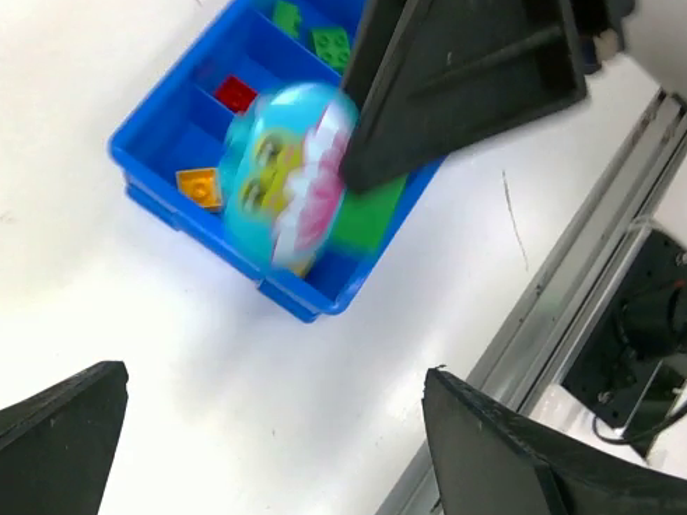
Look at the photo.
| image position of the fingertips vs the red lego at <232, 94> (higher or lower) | lower |
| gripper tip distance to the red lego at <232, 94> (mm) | 368 |
